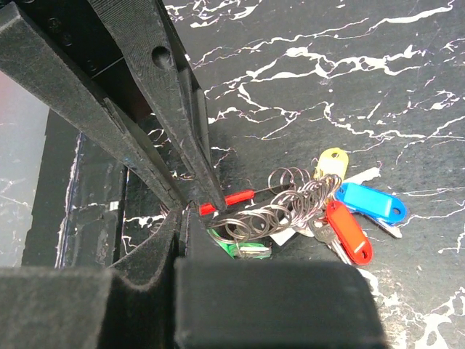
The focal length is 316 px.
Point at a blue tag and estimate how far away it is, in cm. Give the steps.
Position in the image: (370, 204)
Endpoints: (366, 214), (375, 190)
Apparent span = sqrt((375 - 366)^2 + (214 - 190)^2) = 26 px
Physical span: about 1.8 cm
Depth = focal length * physical span / apparent span = 316 * 1.8 / 26 = 21.9 cm
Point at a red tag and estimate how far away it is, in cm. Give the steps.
Position in the image: (349, 235)
Endpoints: (329, 202), (368, 263)
Apparent span = sqrt((368 - 329)^2 + (263 - 202)^2) = 72 px
Physical span: about 4.9 cm
Depth = focal length * physical span / apparent span = 316 * 4.9 / 72 = 21.5 cm
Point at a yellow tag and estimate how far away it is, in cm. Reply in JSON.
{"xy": [331, 162], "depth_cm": 24.4}
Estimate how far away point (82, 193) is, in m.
0.350
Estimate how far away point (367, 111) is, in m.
0.263
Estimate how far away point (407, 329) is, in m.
0.202
